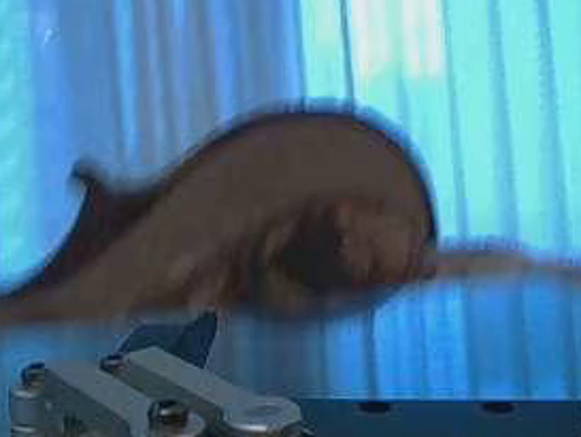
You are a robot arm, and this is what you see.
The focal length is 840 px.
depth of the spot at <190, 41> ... 220 cm
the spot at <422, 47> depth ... 234 cm
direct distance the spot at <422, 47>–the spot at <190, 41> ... 66 cm
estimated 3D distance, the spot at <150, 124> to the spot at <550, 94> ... 116 cm
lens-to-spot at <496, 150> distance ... 237 cm
